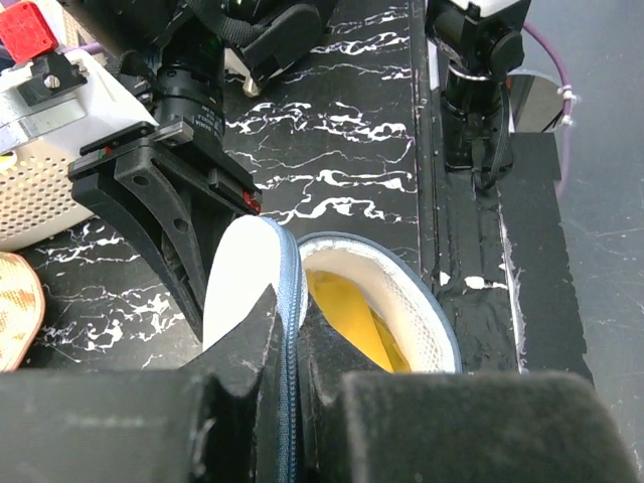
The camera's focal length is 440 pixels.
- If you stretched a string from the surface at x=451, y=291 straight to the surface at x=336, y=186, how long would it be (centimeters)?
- They're about 17.0cm apart.
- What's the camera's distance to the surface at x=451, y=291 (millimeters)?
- It's 419mm away.
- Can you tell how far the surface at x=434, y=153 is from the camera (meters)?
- Somewhere near 0.497m.
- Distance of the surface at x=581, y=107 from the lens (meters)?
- Approximately 0.499m.
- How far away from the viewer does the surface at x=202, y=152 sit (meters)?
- 0.234m from the camera.
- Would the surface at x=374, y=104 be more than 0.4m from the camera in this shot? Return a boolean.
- True
